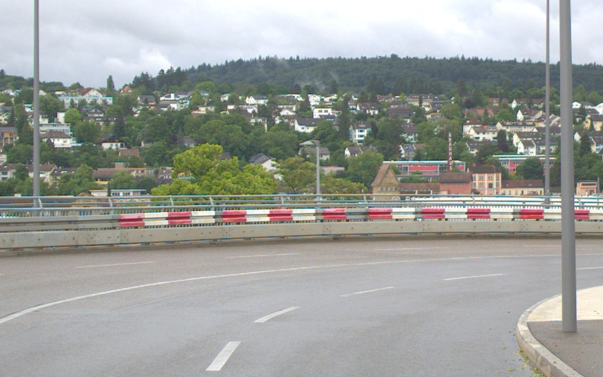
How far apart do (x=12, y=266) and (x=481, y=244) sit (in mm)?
17832

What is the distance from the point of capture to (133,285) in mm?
27288

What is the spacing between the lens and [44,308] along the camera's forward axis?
22175 mm

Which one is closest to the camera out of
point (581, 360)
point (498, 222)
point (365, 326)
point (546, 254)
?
point (581, 360)

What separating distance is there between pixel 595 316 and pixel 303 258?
16442mm

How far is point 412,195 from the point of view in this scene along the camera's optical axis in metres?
48.6

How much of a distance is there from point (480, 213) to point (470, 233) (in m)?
0.73

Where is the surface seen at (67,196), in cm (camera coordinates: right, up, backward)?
(-537, -18, -3805)

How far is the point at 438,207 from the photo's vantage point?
48.9 m

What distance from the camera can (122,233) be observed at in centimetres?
3957

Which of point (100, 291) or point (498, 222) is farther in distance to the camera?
point (498, 222)

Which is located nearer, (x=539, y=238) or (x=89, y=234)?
(x=89, y=234)

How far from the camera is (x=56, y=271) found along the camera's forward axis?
30808 millimetres

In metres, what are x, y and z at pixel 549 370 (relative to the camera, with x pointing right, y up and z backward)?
(2.36, -1.73, -15.67)

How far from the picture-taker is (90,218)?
38.6 meters

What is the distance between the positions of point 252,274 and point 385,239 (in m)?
16.2

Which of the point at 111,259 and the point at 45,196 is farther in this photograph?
the point at 45,196

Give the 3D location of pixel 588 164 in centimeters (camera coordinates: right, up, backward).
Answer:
(319, 26, -1832)

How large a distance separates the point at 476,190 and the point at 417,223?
2717mm

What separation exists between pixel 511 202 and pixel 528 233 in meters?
1.14

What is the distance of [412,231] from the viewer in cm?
4822

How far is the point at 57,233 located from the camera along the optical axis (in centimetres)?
3744

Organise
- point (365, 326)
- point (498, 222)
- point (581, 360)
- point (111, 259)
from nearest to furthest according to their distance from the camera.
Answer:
point (581, 360) → point (365, 326) → point (111, 259) → point (498, 222)
